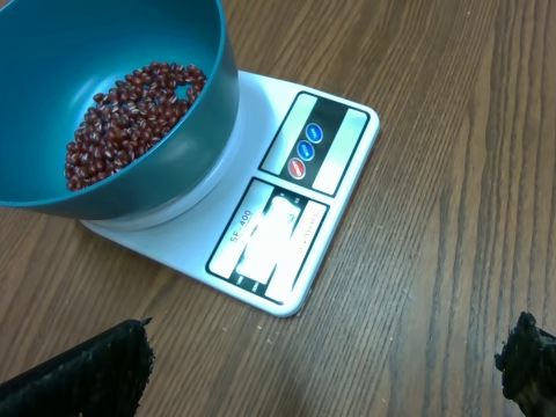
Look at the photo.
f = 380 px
Check whether the end effector's approach axis comes within 37mm of the white scale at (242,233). Return a boolean. False
what's the forward distance to the teal bowl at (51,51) from the fingertips along the gripper's pointing direction
[mm] Roughly is fine. That'd be 199mm.
How far forward until the jaws are level with the white scale (mm)? Roughly is fine. It's 134mm.
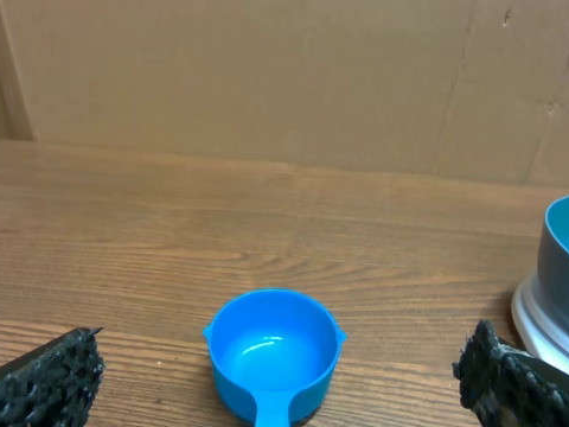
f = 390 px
what's the forward distance to the bright blue scoop at (273,333) from the fingertips along the gripper's pointing direction
[mm] Roughly is fine. That'd be 156mm.
How far forward until the jaws are level with the scale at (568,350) (mm)? Roughly is fine. It's 132mm.
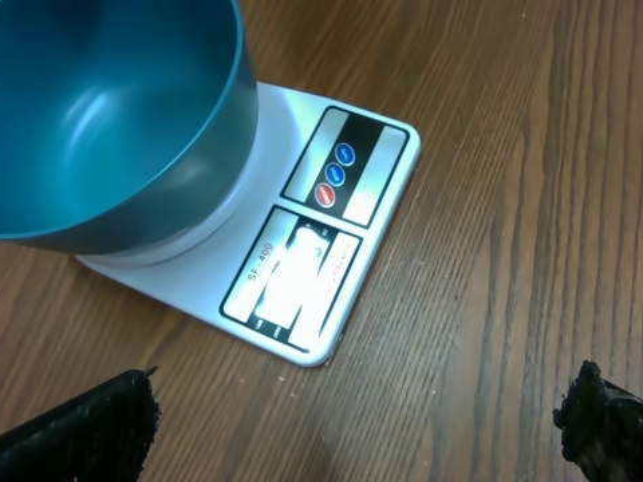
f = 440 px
what's the forward distance to the scale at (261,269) from the fingertips along the gripper's pointing direction
[mm] Roughly is fine. That'd be 135mm.
